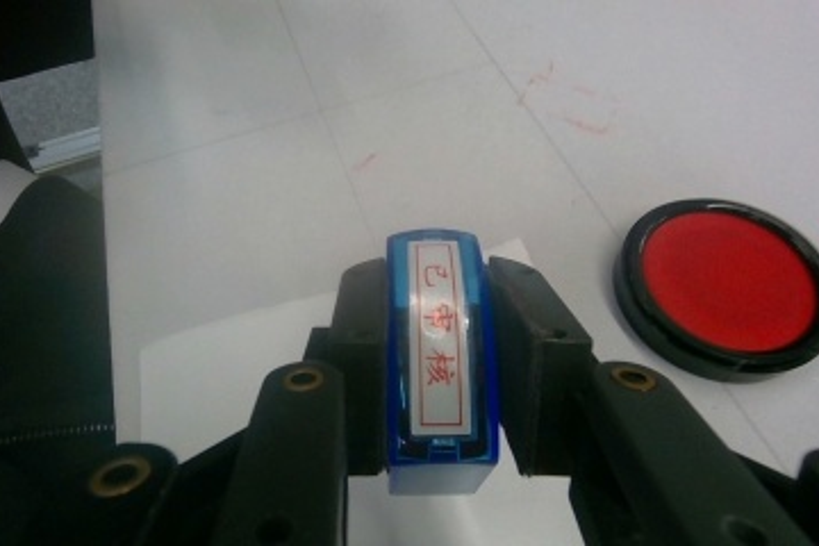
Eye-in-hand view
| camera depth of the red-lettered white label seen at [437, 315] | 8.9 cm |
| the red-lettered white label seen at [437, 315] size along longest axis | 3.6 cm |
